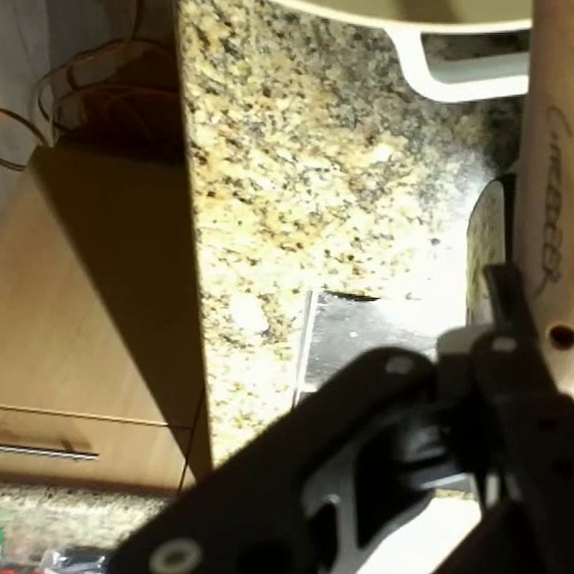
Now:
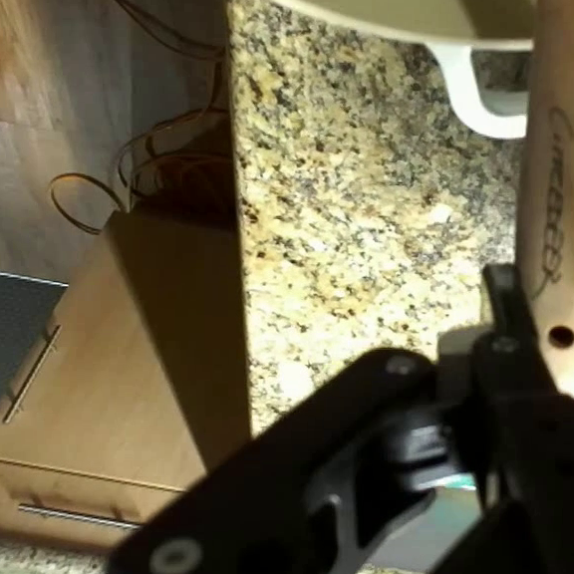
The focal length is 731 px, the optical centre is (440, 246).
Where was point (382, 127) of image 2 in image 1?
[326, 73]
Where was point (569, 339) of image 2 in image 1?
moved
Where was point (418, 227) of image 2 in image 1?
[361, 166]
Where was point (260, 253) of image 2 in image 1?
[210, 193]
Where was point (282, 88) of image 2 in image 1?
[229, 37]
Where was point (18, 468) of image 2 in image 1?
out of view
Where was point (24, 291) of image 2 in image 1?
out of view
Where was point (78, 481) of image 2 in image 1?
[25, 417]
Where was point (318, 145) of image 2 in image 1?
[265, 91]
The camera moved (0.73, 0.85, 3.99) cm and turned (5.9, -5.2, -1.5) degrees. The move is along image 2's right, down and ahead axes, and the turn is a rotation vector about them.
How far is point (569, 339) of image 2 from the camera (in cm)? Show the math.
Match in image 1: it moved, so can't triangulate
Estimated depth ≈ 16.7 cm
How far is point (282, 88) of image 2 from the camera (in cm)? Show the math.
Match in image 1: (229, 37)
Lens distortion: small
With the camera's turn undone = (229, 37) rotated by (-5.9, 5.2, 1.5) degrees = (308, 116)
Parallax in y = 116 - 88 = 28 px
Pixels from centre = 116 - 246 = -130 px
Depth = (focal length · move down - pixels from centre · move ahead) / parallax = (731 · 0.85 - (-130) · 3.99) / 28 = (621.35 - (-518.7)) / 28 = 1140.05 / 28 = 40.7 cm
